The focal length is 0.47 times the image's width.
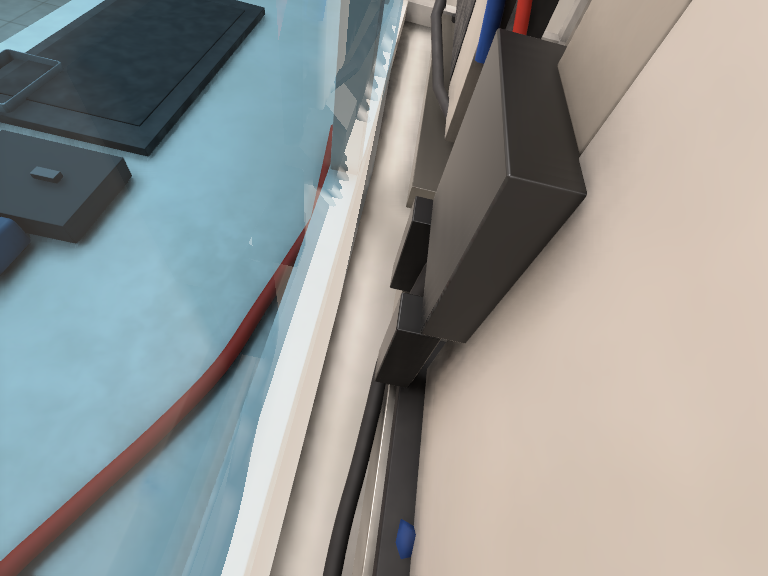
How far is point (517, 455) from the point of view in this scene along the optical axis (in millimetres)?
190

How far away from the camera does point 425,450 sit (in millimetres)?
368

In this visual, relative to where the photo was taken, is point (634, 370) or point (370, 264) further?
point (370, 264)

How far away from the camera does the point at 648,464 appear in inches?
4.43

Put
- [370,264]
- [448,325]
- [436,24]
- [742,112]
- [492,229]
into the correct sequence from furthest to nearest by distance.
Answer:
[436,24] → [370,264] → [448,325] → [492,229] → [742,112]

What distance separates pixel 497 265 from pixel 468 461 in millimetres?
134

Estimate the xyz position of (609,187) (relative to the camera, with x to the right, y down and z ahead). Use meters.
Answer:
(0.098, -0.044, 0.162)

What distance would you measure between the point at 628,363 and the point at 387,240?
0.641 metres

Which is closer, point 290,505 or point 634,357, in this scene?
point 634,357

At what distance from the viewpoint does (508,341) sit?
0.759 feet

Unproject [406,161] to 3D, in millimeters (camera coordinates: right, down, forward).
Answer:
(54, -306, 903)

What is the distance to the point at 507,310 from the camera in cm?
24.3

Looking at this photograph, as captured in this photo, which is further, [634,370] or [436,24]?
[436,24]

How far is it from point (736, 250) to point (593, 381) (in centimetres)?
6.6

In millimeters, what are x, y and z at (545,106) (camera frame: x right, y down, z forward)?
(95, -107, 219)

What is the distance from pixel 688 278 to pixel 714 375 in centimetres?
3.0

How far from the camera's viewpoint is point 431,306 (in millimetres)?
289

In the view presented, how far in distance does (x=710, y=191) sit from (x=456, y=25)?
1.168 m

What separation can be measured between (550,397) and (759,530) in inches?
3.59

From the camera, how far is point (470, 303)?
0.267 m

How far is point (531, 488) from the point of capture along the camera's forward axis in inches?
6.75

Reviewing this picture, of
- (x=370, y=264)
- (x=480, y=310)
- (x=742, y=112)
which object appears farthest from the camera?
(x=370, y=264)

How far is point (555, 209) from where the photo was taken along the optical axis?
0.188 m
